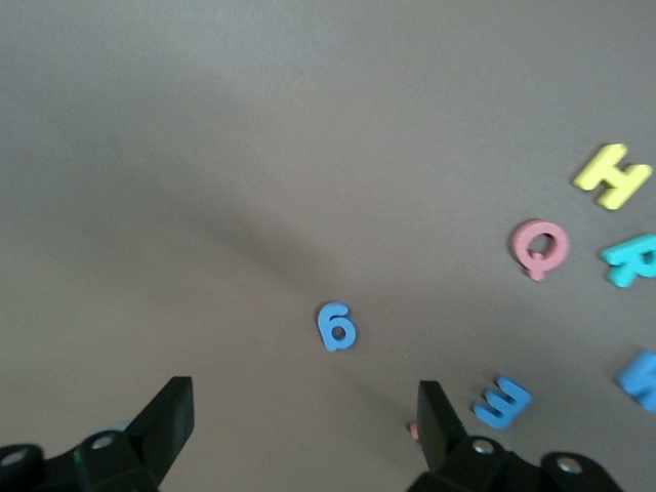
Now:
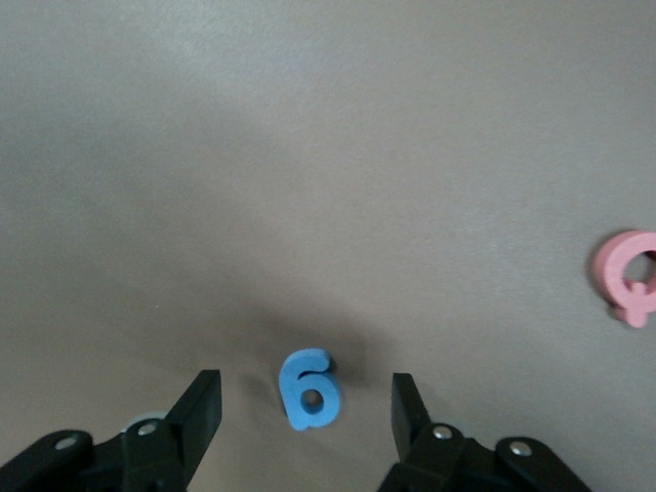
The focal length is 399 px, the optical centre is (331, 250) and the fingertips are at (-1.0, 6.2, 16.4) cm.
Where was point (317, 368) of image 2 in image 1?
[341, 313]
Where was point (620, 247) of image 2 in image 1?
[526, 231]
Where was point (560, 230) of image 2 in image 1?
[489, 219]
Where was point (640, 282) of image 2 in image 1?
[538, 253]
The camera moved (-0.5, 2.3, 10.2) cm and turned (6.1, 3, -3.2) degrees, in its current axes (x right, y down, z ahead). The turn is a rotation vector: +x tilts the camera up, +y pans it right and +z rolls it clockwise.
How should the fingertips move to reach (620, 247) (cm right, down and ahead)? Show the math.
Same point in image 1: (526, 231)
Lens distortion: small
Corrected for the turn = (526, 231) rotated by (-6.1, -3, 3.2) degrees = (501, 284)
Parallax in x = 501 - 620 = -119 px
Pixels from centre = 501 - 331 = 170 px
Depth = (focal length × move right - pixels from centre × move ahead) / parallax = (399 × (-0.5) - 170 × 10.2) / (-119) = (-199.5 - 1734) / (-119) = -1933.5 / (-119) = 16.2 cm
Right of the camera ≈ 11.9 cm
Down from the camera ≈ -0.1 cm
From the fingertips = (right, down, depth) - fingertips = (11.9, -0.1, 16.2) - (-1.0, 6.2, 16.4) = (12.9, -6.3, -0.2) cm
Is that point where the fingertips would close? no
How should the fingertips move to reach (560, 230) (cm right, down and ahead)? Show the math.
Same point in image 1: (489, 219)
Lens distortion: small
Corrected for the turn = (489, 219) rotated by (-6.1, -3, 3.2) degrees = (465, 270)
Parallax in x = 465 - 560 = -95 px
Pixels from centre = 465 - 331 = 134 px
Depth = (focal length × move right - pixels from centre × move ahead) / parallax = (399 × (-0.5) - 134 × 10.2) / (-95) = (-199.5 - 1366.8) / (-95) = -1566.3 / (-95) = 16.5 cm
Right of the camera = (x - centre x) × depth / focal length = (560 - 331) × 16.5 / 399 = 9.5 cm
Down from the camera = (y - centre y) × depth / focal length = (230 - 250) × 16.5 / 399 = -0.8 cm
From the fingertips = (right, down, depth) - fingertips = (9.5, -0.8, 16.5) - (-1.0, 6.2, 16.4) = (10.5, -7.0, 0.1) cm
Is that point where the fingertips would close? no
